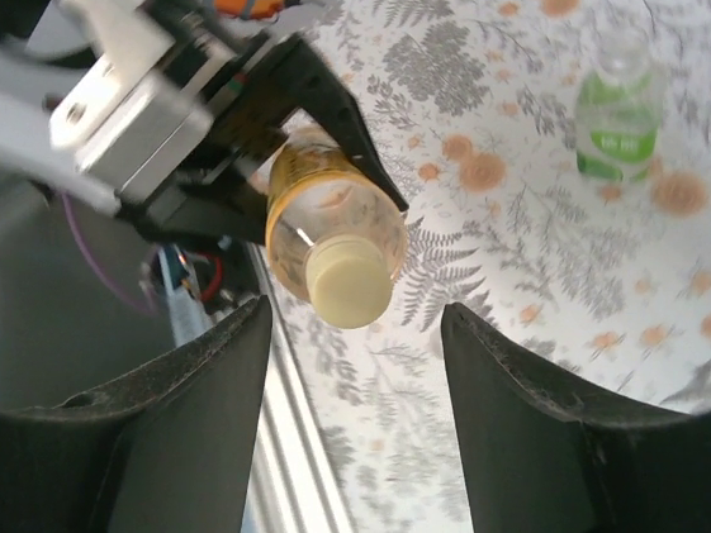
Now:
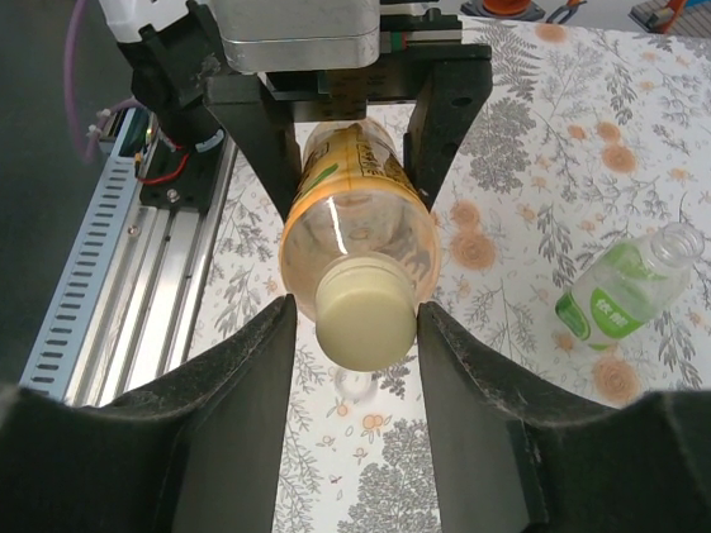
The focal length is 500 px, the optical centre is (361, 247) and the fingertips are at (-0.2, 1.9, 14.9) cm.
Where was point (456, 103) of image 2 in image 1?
[311, 86]
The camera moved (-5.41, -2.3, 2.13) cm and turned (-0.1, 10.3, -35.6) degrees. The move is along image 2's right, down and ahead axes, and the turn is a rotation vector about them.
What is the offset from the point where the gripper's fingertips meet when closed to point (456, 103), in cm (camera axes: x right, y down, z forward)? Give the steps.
Same point in image 1: (311, 86)
Lens distortion: small
With the camera's turn undone = (311, 86) rotated by (0.1, -10.3, 35.6) degrees = (330, 56)
Shift in x = 330 - 456 = -126 px
Pixels from centre = 330 - 361 = -31 px
Depth = (focal length × move right - pixels from centre × move ahead) / shift = (500 × (-5.41) - (-31) × 2.13) / (-126) = (-2705 - (-66.03)) / (-126) = -2638.97 / (-126) = 20.9 cm
Right of the camera = (x - centre x) × depth / focal length = (456 - 361) × 20.9 / 500 = 4.0 cm
Down from the camera = (y - centre y) × depth / focal length = (103 - 247) × 20.9 / 500 = -6.0 cm
From the fingertips = (right, down, depth) - fingertips = (4.0, -6.0, 20.9) - (-0.2, 1.9, 14.9) = (4.2, -7.9, 6.0) cm
Is that point where the fingertips would close? no
